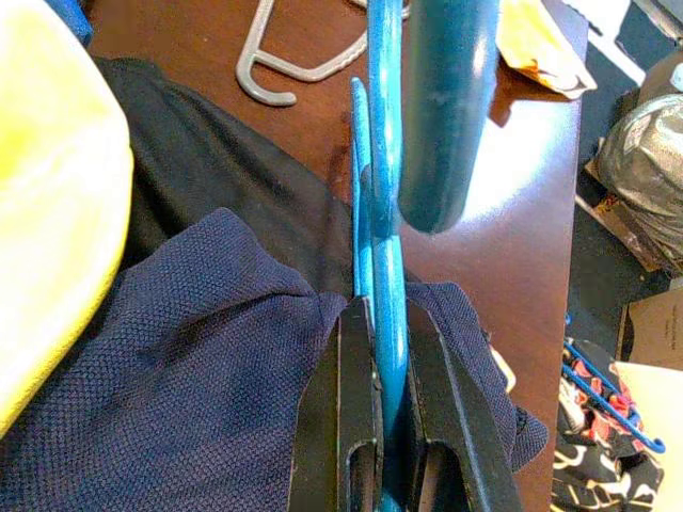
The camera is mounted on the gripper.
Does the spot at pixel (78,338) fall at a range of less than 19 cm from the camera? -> yes
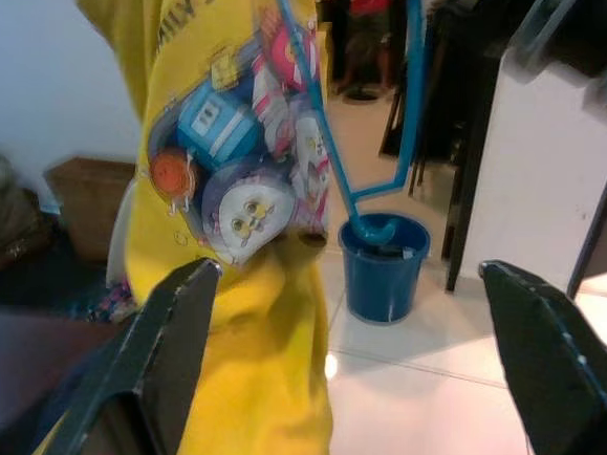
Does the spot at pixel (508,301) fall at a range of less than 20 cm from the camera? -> yes
